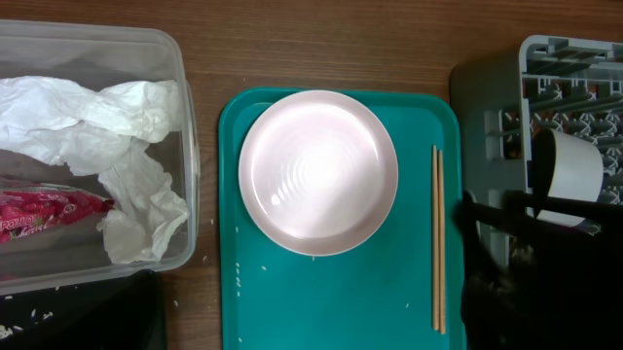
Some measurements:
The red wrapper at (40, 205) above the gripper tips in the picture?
yes
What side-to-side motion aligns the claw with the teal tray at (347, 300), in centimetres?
4.2 centimetres right
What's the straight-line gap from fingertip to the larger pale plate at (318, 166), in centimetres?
28.5 centimetres
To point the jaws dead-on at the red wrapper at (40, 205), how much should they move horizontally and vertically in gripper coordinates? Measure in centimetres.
21.0 centimetres left, 5.5 centimetres down
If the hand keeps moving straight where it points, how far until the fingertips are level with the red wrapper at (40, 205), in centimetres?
13.6 centimetres
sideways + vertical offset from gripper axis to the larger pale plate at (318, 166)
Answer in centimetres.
0.7 centimetres right, 8.3 centimetres down
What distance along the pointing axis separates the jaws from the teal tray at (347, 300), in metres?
0.207 metres
